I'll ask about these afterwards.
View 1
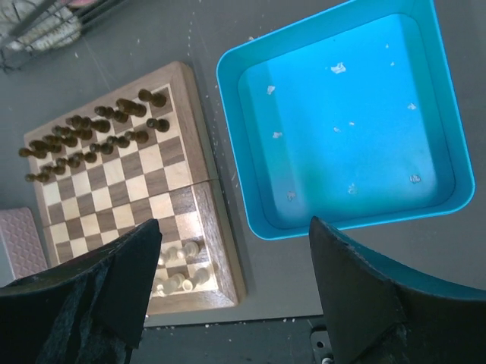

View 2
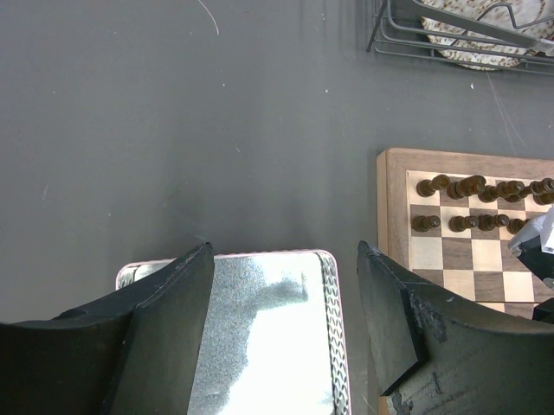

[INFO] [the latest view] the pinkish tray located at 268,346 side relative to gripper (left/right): left
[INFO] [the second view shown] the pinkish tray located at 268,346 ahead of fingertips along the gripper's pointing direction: 18mm
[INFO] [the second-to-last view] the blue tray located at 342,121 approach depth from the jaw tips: 158mm
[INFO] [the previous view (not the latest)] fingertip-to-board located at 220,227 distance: 185mm
